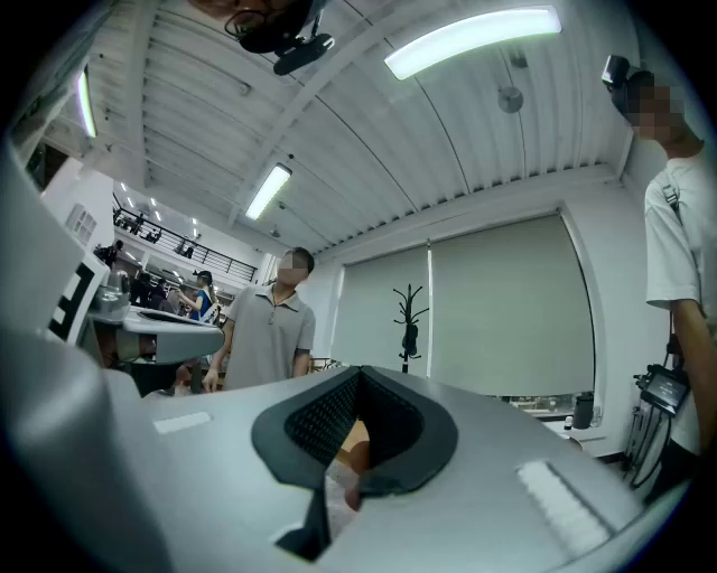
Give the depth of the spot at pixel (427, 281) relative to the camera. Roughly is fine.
About 206 centimetres.

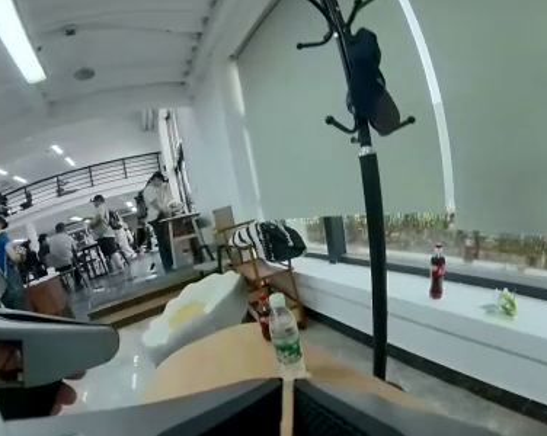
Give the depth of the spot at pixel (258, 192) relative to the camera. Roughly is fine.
About 227 centimetres.

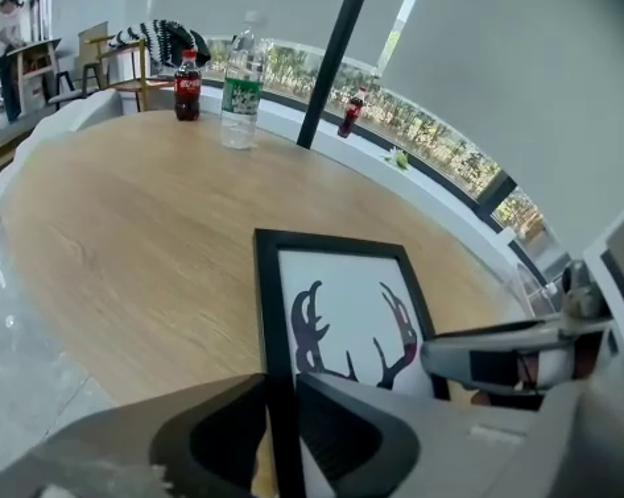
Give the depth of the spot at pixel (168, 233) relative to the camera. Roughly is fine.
About 16 centimetres.

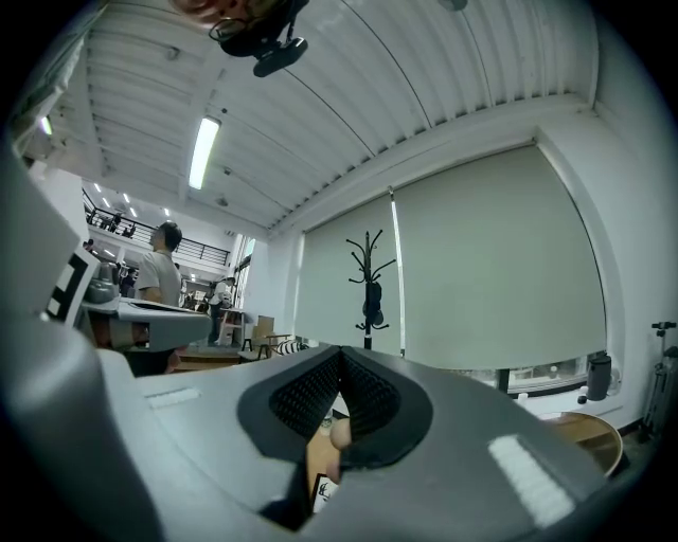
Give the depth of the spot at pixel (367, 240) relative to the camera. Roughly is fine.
About 118 centimetres.

